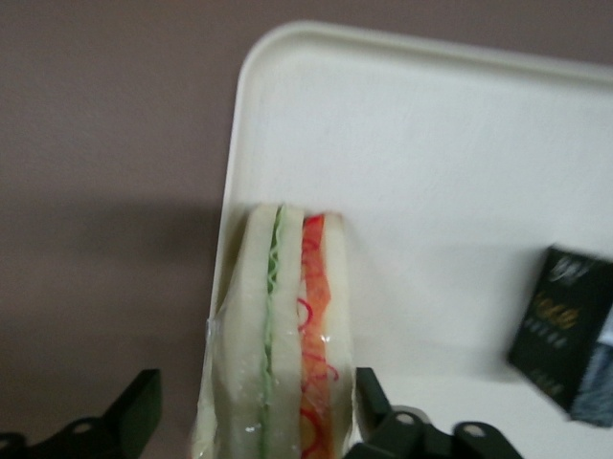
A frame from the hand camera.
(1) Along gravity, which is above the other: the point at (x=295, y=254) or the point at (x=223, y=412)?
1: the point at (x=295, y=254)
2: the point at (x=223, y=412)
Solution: 2: the point at (x=223, y=412)
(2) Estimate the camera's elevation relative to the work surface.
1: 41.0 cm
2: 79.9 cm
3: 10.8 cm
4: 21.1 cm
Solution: 4: 21.1 cm
